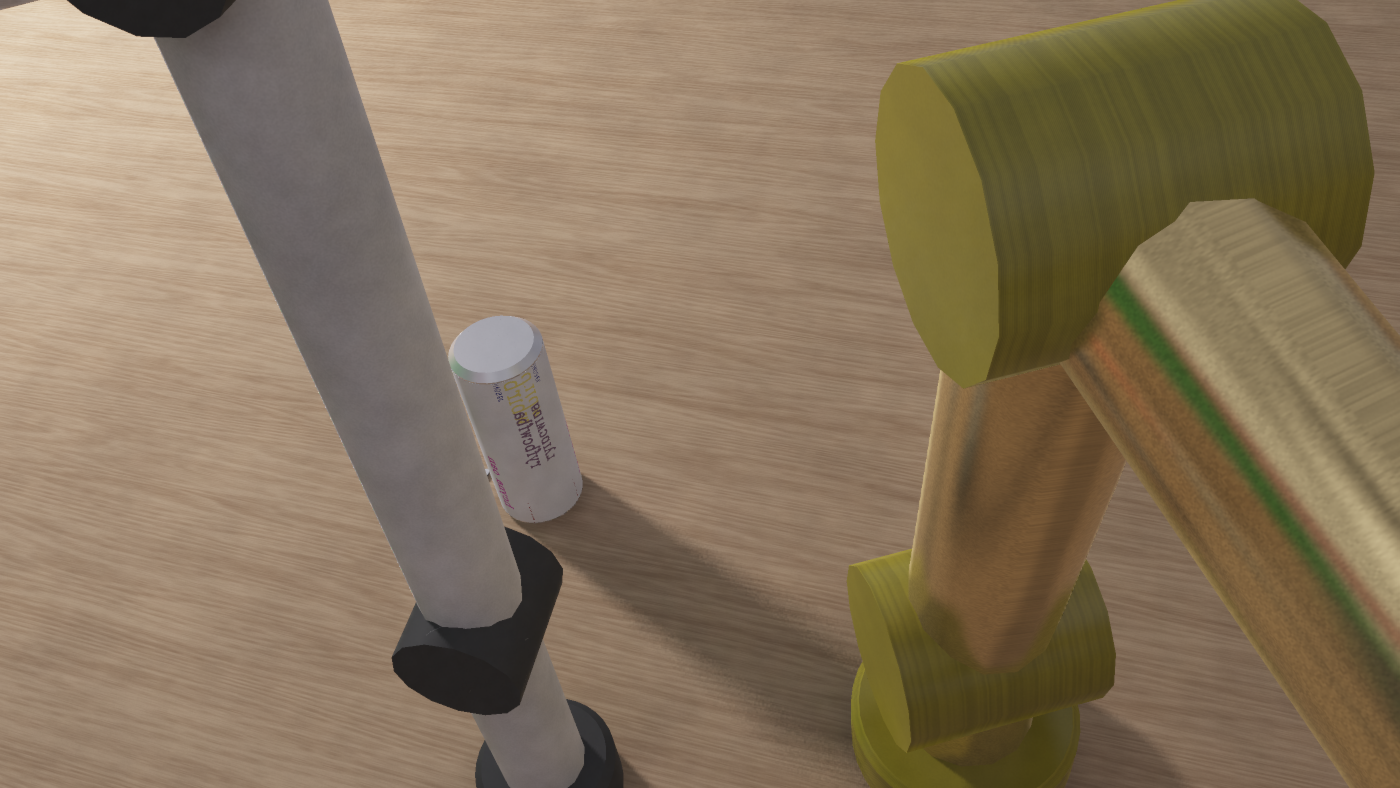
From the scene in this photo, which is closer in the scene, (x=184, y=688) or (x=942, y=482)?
(x=942, y=482)

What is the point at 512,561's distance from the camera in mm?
451

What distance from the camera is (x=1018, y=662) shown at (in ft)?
1.54

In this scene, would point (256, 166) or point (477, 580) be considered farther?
point (477, 580)

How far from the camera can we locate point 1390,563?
0.751ft

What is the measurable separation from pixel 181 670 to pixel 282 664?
0.06 m

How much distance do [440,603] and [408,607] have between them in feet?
0.88

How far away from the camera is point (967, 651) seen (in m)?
0.46

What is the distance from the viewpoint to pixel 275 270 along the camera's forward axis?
31.4 cm

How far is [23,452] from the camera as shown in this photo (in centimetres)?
80.7

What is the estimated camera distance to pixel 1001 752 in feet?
1.77

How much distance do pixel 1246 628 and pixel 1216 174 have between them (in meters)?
0.10

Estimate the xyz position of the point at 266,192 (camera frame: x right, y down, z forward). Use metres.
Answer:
(-0.110, -0.051, 0.292)

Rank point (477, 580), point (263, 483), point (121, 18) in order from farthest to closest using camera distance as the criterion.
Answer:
point (263, 483) → point (477, 580) → point (121, 18)

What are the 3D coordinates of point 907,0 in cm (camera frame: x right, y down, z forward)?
(19.9, -37.8, 110.5)

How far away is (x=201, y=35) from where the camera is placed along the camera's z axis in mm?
259

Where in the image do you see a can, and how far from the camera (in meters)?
[517,417], 0.642 meters

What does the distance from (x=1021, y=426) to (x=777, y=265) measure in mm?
536
